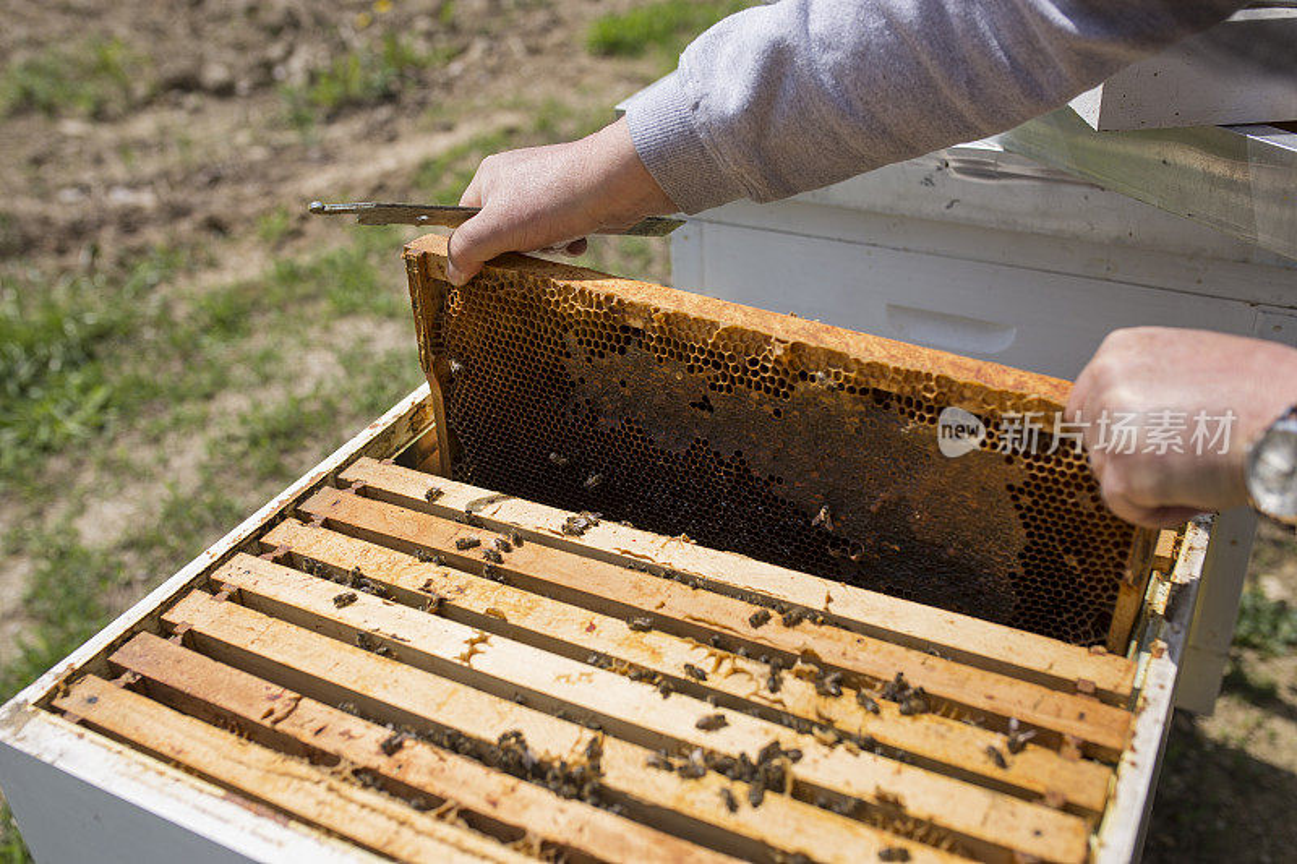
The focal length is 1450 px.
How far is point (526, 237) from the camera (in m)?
0.85
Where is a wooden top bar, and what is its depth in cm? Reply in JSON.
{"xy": [642, 707], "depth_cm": 71.8}
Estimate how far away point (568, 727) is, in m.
0.72
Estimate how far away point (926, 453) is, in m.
0.78
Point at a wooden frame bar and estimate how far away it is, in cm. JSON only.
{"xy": [717, 663], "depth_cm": 73.9}
